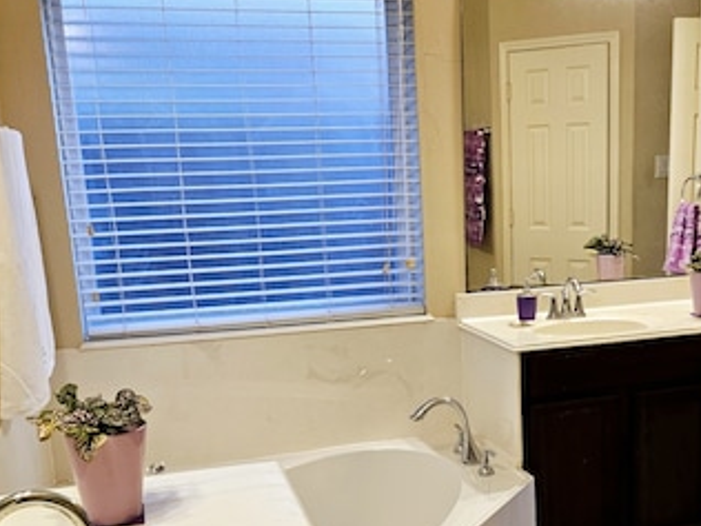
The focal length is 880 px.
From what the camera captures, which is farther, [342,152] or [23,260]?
[342,152]

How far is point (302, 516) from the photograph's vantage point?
164 centimetres

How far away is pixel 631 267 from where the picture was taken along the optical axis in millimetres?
3317

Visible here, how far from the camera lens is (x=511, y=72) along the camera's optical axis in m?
3.14

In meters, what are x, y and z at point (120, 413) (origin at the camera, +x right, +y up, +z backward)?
(-0.44, -0.29, -1.72)

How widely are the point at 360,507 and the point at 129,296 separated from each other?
1.06m

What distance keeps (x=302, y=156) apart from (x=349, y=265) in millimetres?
407

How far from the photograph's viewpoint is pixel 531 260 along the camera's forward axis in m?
3.22

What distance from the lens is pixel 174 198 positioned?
9.82 ft

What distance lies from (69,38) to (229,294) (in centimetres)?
92

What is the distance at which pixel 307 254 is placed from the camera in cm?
312

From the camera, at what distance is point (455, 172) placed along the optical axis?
124 inches

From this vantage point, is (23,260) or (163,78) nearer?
(23,260)

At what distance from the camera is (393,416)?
316 centimetres

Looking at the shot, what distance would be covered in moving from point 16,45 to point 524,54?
1.63m

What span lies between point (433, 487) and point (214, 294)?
1.00m

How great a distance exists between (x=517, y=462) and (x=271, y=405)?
88cm

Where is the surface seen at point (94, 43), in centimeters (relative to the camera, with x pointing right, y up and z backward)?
(-78, 66, -290)

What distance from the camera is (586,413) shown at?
278cm

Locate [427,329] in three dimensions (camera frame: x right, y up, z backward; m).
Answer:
(0.28, -0.24, -3.16)

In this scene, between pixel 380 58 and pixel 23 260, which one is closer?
pixel 23 260
